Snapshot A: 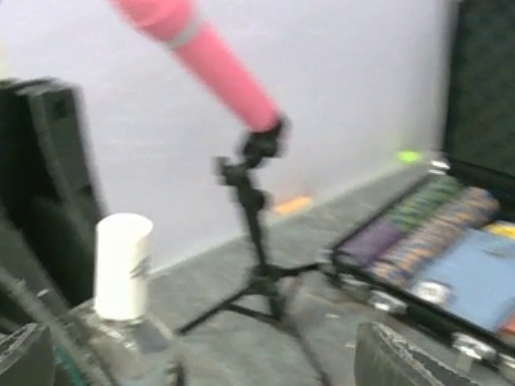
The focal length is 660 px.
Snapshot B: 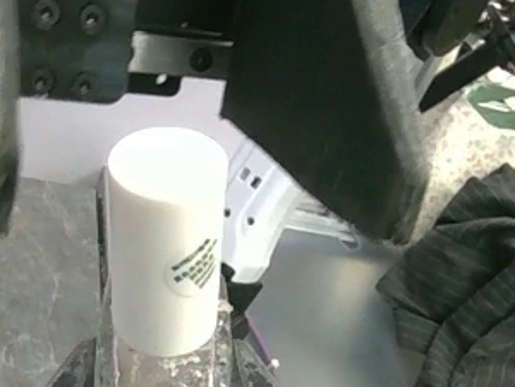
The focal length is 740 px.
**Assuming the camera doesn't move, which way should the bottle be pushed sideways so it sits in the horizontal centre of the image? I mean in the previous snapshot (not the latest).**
Right.

